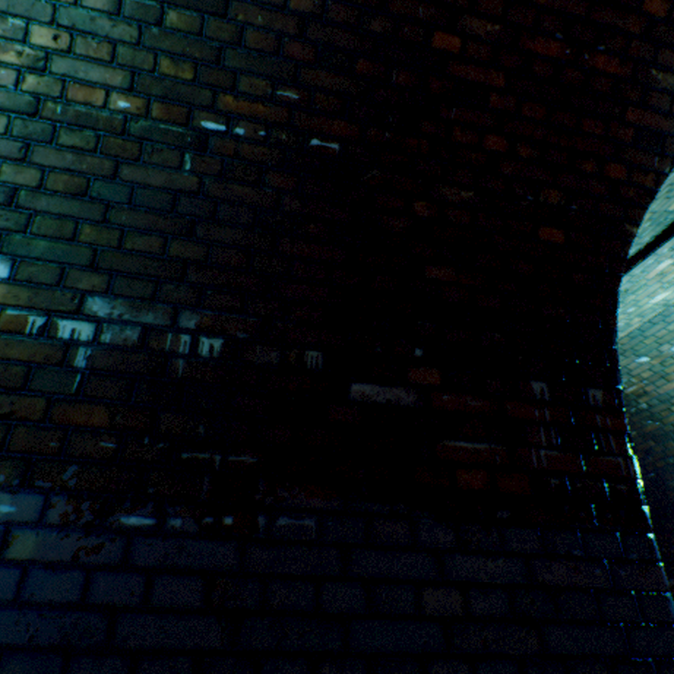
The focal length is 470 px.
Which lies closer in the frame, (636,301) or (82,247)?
(82,247)

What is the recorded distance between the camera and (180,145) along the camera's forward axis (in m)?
1.81

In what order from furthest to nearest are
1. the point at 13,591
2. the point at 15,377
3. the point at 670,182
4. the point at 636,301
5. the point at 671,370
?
the point at 671,370
the point at 636,301
the point at 670,182
the point at 15,377
the point at 13,591

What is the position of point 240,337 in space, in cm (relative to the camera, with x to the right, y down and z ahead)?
(-35, 0, 167)

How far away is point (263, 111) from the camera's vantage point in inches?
74.7

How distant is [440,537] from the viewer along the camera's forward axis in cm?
155

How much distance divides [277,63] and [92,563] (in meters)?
1.91

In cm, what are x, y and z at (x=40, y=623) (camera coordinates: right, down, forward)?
(-75, 72, 117)

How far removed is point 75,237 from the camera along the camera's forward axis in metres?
1.64

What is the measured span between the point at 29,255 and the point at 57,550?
0.97 meters

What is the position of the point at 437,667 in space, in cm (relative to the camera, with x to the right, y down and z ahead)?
(28, 94, 137)

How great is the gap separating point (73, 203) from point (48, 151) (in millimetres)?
231

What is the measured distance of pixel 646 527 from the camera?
1.77m

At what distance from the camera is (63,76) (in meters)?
1.72

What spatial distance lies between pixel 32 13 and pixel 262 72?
0.88 meters

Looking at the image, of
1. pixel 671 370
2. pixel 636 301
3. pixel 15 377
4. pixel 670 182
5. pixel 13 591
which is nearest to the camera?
pixel 13 591

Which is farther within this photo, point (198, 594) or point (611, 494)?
point (611, 494)

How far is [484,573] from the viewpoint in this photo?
5.03 feet

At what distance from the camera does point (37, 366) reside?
4.74ft

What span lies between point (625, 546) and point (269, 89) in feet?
7.20

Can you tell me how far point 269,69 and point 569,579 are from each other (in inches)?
86.6

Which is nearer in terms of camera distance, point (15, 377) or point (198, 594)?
point (198, 594)

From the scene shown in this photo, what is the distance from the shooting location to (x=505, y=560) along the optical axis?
157 centimetres
